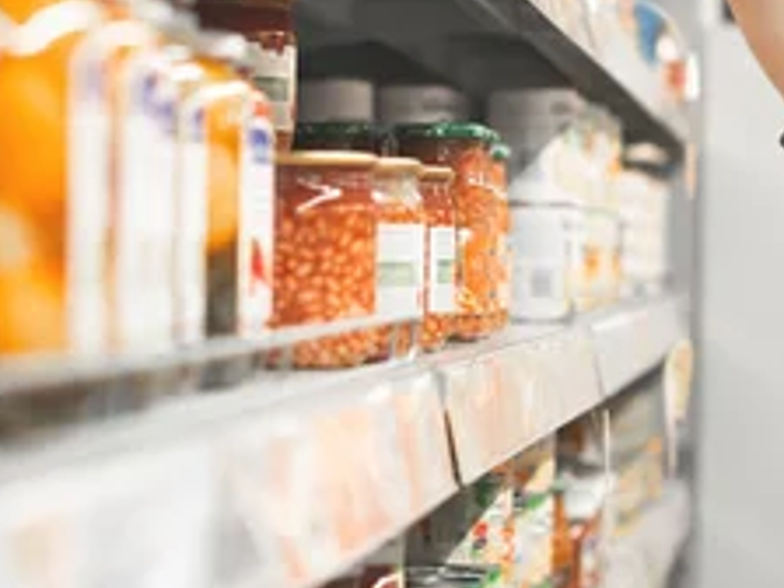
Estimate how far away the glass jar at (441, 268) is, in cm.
187.9
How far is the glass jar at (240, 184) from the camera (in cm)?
121.9
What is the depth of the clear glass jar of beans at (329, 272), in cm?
155.5
